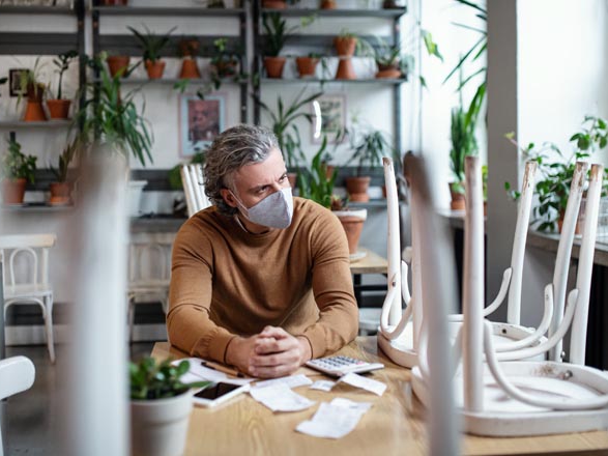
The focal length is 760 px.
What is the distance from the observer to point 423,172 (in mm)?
649

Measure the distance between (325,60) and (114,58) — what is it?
1.39 meters

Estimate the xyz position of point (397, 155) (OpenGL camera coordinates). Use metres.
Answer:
(0.64, 0.49, -5.24)

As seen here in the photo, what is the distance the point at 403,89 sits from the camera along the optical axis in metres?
5.29

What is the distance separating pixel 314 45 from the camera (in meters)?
5.18

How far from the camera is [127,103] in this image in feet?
16.0

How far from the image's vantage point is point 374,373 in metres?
1.45

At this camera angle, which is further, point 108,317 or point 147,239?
point 147,239

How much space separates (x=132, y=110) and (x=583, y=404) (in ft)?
13.6

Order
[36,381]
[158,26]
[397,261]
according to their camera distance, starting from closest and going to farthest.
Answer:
[397,261] → [36,381] → [158,26]

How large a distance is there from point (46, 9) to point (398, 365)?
4139 millimetres

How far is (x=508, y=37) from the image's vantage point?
11.3ft

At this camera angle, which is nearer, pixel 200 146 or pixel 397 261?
pixel 397 261

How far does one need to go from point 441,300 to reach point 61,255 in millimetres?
302

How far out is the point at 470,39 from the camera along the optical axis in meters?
5.06

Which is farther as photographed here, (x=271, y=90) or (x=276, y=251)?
(x=271, y=90)

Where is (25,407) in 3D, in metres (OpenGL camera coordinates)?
(-1.34, -0.87, -3.65)

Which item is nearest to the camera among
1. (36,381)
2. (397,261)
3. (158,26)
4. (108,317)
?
(108,317)

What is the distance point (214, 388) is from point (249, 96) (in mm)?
3993

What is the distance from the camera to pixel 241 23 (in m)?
5.09

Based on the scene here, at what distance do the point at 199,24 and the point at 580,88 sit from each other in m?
2.64

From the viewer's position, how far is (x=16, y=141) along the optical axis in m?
5.01

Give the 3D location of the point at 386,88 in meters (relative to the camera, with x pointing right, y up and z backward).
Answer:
(0.57, 0.96, -5.27)
